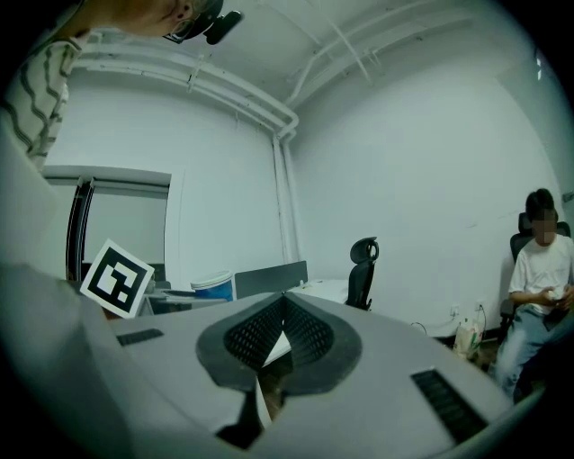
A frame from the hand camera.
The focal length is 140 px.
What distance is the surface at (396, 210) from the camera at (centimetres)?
around 105.1 cm

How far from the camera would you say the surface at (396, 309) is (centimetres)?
around 98.0 cm

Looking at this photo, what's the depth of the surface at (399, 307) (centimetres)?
around 96.6 cm

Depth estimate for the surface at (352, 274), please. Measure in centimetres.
around 71.2 cm

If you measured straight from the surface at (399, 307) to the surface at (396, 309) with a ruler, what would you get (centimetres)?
around 3.1 cm

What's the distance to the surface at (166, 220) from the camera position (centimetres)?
around 75.5 cm

